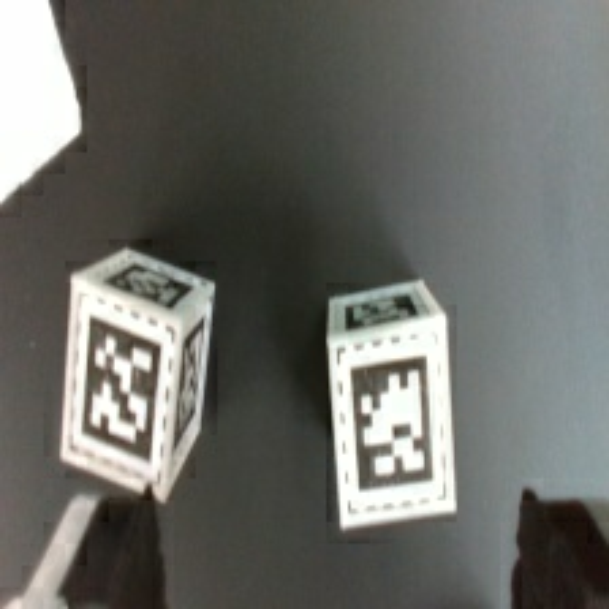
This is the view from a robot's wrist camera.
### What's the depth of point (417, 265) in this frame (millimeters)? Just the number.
139

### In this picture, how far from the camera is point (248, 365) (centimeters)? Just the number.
14.6

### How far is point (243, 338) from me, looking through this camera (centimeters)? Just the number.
14.5

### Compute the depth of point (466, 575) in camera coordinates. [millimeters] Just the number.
148

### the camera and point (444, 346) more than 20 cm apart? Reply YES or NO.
NO

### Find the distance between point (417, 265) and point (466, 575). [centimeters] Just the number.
6.3

